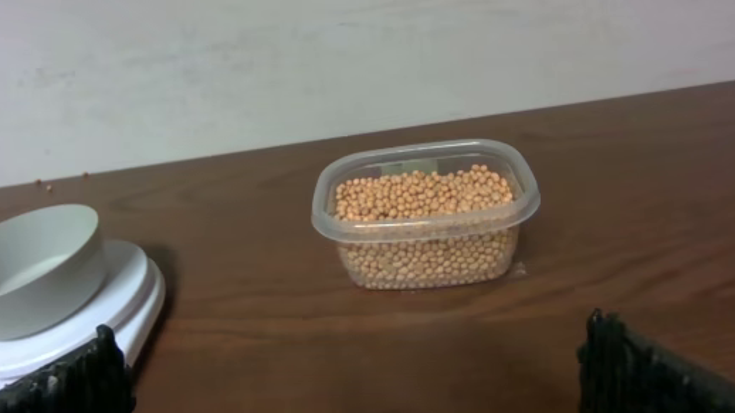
Distance, pixel x=481, y=261 to pixel x=193, y=37? (in cm)
43.7 cm
Distance, pixel x=358, y=192 to pixel x=646, y=368? (in cm)
30.6 cm
Distance, pixel x=12, y=366 to pixel x=449, y=385? (in cm)
28.5 cm
How far back from the lens is pixel x=449, y=385? (in cm)
27.8 cm
depth of pixel x=12, y=366
(in cm)
29.0 cm
What's the z-distance of pixel x=646, y=368 from the camera? (in cm)
7.6 cm
Is pixel x=444, y=43 set back farther from the camera than pixel x=358, y=192?
Yes
depth check: pixel x=481, y=261 vs pixel x=193, y=37, which is farther
Pixel x=193, y=37
